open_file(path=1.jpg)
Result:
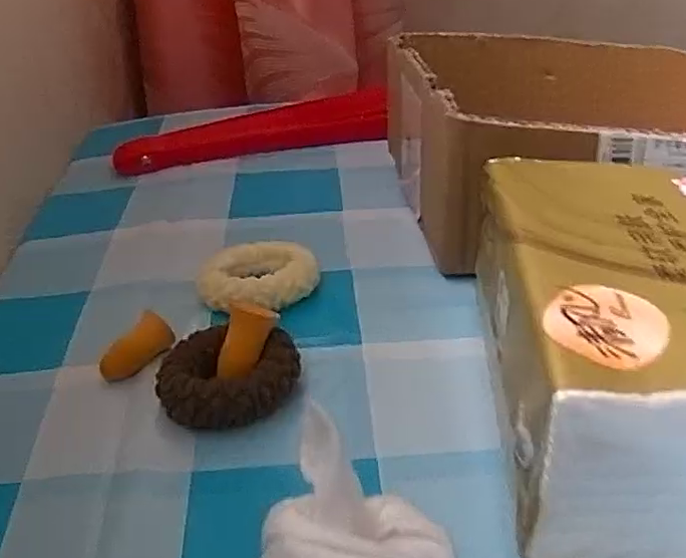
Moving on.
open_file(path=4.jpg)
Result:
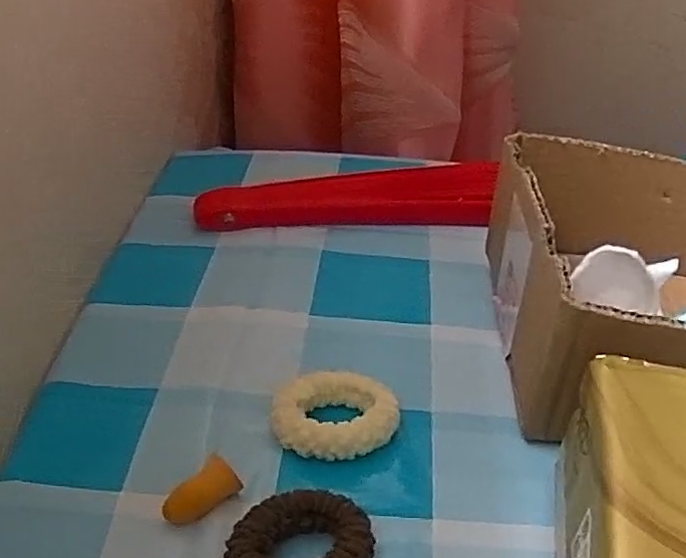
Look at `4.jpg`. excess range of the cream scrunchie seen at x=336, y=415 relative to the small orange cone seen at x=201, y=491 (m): 0.045
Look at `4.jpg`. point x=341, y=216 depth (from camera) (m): 0.412
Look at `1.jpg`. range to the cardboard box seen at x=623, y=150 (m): 0.269
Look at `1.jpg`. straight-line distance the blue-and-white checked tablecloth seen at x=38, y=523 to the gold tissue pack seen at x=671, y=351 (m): 0.176
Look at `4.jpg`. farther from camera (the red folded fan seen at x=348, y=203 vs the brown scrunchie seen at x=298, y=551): red folded fan
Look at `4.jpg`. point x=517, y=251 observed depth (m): 0.310
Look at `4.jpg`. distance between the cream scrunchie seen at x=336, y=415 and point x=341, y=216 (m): 0.155
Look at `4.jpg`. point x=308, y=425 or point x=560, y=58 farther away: point x=560, y=58
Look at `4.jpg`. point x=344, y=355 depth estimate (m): 0.319
